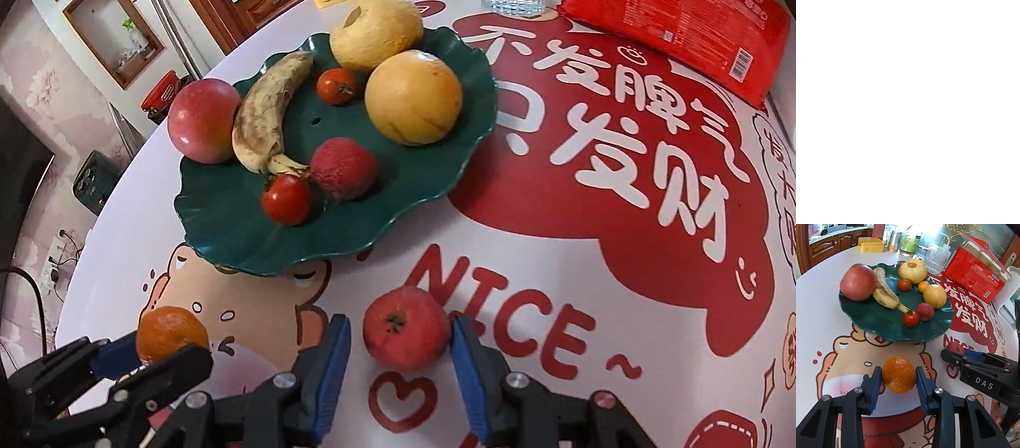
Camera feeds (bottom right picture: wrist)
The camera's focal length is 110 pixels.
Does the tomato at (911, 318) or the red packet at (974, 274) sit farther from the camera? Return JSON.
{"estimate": "red packet"}

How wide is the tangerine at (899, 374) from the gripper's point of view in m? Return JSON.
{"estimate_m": 0.034}

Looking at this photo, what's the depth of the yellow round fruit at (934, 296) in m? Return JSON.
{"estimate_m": 0.196}

